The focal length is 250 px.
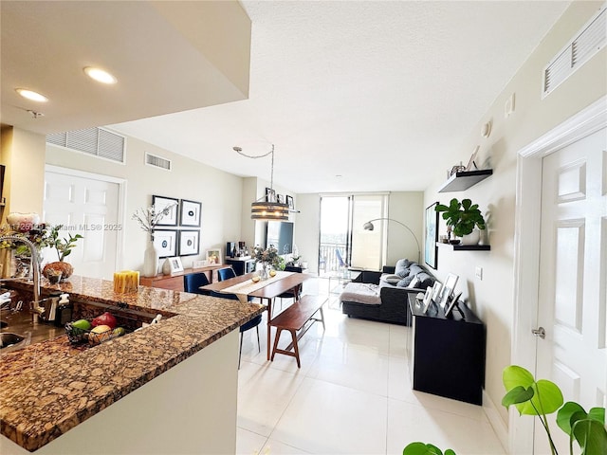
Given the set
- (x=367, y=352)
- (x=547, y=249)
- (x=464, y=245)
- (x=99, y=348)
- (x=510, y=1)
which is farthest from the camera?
(x=367, y=352)

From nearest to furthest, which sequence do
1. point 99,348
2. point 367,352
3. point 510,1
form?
point 99,348 < point 510,1 < point 367,352

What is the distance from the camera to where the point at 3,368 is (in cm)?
93

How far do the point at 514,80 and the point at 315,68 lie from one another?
1456 mm

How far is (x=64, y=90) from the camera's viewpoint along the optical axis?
146 cm

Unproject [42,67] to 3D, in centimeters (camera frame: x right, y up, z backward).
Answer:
(-132, 81, -125)

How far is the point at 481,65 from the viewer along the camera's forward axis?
1.73 metres

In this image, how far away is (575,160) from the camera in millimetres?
1307

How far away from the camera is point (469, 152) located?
2.79 meters

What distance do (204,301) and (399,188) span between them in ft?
19.7

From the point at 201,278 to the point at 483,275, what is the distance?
10.7 ft

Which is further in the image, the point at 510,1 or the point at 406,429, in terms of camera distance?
the point at 406,429

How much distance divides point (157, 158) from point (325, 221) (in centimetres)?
488

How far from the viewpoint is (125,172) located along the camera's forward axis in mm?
3371

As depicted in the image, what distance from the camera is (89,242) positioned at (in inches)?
121

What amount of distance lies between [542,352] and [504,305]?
0.34 meters

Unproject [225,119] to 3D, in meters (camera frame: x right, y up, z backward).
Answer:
(-0.86, 1.19, -2.73)

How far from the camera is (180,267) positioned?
13.2ft

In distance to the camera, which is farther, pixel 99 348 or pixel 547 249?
pixel 547 249

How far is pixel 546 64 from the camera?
1418mm

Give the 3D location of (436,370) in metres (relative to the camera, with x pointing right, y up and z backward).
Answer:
(1.23, -1.32, -2.28)

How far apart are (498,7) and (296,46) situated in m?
1.10

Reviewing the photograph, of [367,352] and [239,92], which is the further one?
[367,352]
